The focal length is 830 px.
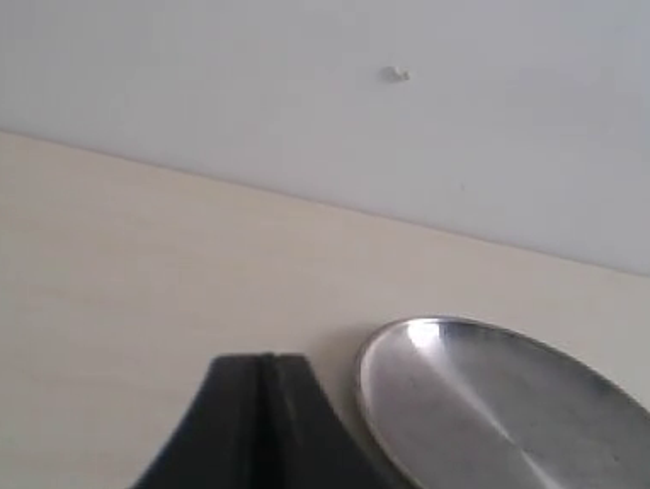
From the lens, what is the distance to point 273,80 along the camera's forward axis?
66.7cm

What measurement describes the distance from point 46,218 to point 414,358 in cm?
26.5

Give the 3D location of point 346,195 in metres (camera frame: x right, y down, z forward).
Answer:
(0.018, -0.043, 0.724)

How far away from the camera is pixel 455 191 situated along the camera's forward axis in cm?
73.1

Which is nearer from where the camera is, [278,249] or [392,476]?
[392,476]

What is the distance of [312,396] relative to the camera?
104mm

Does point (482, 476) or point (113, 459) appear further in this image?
point (482, 476)

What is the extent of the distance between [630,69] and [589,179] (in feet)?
0.325

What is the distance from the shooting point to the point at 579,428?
0.532 metres

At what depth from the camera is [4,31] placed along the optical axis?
62.6cm

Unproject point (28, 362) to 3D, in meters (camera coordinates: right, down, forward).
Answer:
(-0.156, 0.062, 0.435)

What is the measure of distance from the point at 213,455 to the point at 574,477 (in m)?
0.446

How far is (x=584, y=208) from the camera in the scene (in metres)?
0.751

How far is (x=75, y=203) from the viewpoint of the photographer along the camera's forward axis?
59.8 cm

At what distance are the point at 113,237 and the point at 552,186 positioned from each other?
0.382m

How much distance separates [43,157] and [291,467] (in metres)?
0.605

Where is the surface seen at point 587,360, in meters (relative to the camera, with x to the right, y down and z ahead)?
(0.185, 0.081, 0.621)

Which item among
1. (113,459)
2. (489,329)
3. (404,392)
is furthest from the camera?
(489,329)

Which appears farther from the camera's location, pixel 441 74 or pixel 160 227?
pixel 441 74

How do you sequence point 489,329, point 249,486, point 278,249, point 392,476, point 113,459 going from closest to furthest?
point 249,486 → point 113,459 → point 392,476 → point 489,329 → point 278,249

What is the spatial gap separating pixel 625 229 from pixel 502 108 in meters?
0.166

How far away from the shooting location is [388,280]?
63.7cm

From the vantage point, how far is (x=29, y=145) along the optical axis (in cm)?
65.8
